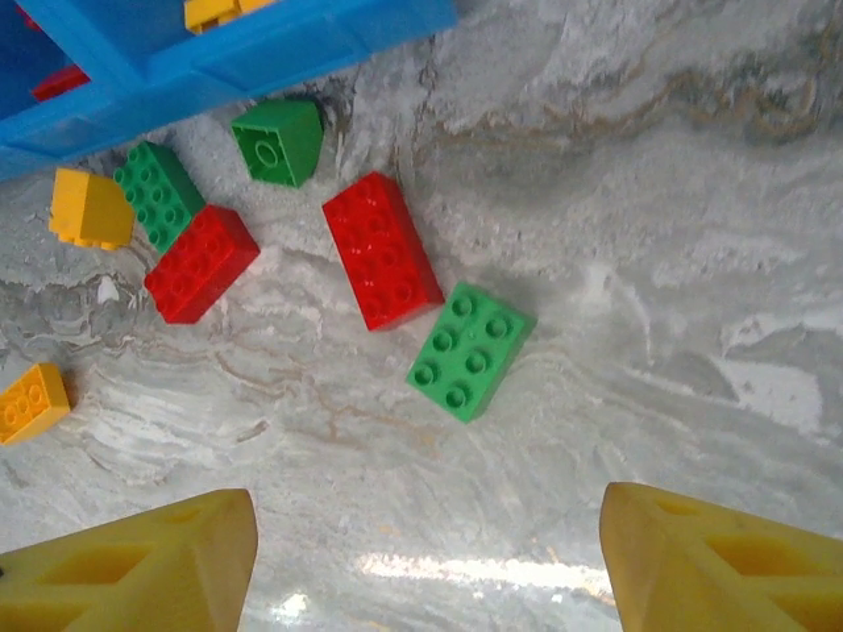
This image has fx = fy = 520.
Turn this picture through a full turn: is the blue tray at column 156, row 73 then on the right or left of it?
left
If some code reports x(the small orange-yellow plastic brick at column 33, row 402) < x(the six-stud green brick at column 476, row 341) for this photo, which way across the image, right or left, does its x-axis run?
right
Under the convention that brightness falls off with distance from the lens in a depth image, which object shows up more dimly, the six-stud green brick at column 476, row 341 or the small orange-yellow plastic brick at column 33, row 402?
the small orange-yellow plastic brick
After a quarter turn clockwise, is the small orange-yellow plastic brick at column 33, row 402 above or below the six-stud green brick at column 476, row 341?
above
